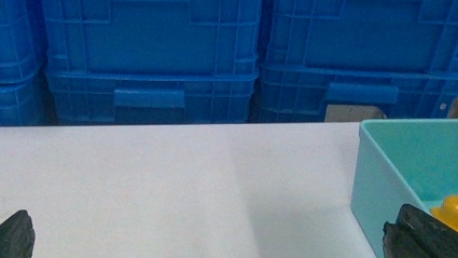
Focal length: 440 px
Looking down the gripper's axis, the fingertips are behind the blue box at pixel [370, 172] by 25 cm.
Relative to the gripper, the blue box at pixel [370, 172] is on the right.
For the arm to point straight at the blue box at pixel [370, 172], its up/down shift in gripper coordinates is 18 cm down.
